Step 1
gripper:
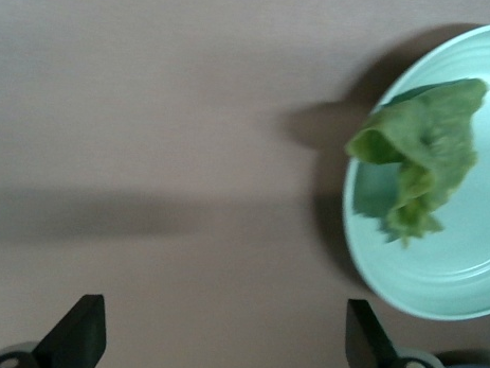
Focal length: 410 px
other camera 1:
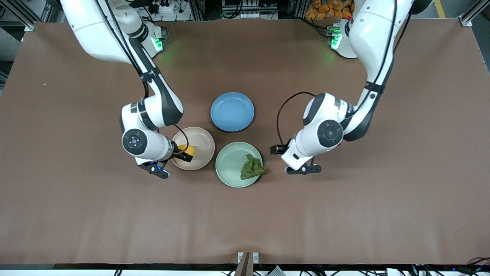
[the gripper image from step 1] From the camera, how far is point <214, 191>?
Roughly 24.8 centimeters from the viewpoint.
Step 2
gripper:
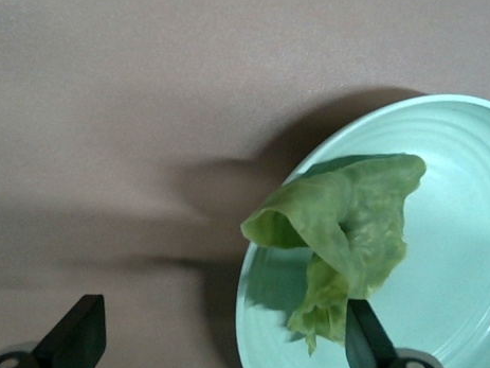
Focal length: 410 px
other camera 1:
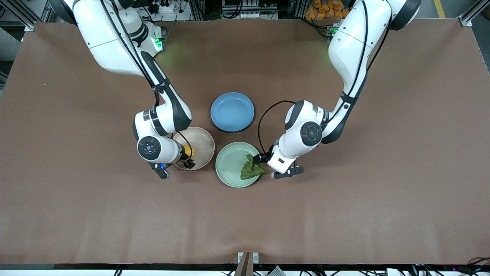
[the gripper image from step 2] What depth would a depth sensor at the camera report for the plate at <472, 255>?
The camera is 23.9 centimeters from the plate at <472, 255>.
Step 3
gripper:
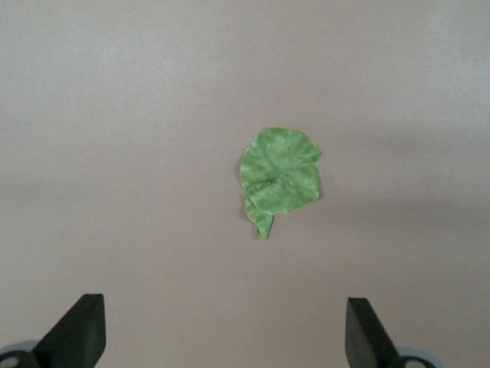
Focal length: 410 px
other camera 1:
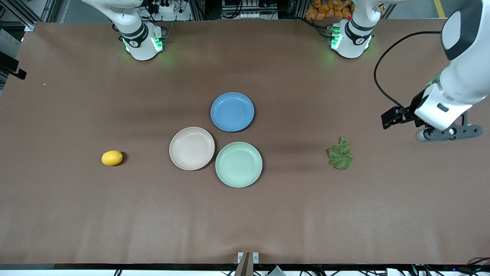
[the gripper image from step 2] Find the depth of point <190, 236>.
I'd estimate 19.3 centimeters.
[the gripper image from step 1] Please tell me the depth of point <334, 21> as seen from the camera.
That's 22.8 centimeters.
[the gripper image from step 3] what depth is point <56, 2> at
About 50.2 centimeters.
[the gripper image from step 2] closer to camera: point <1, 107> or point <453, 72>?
Point <1, 107> is the nearer one.
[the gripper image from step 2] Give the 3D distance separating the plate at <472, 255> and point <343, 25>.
I get 15.4 centimeters.
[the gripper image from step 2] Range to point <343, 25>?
It's about 18.8 centimeters away.
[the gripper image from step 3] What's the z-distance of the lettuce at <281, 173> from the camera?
Around 52.6 centimeters.
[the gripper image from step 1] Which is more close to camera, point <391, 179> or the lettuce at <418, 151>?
The lettuce at <418, 151> is closer to the camera.
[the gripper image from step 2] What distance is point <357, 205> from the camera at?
Around 18.1 centimeters.
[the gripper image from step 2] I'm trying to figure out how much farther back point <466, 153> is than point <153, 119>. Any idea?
Close to 4.2 centimeters.
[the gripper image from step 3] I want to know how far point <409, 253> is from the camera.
54.3 centimeters, roughly.
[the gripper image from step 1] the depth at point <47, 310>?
It's about 25.3 centimeters away.
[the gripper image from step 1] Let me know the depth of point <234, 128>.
Somewhere near 23.7 centimeters.
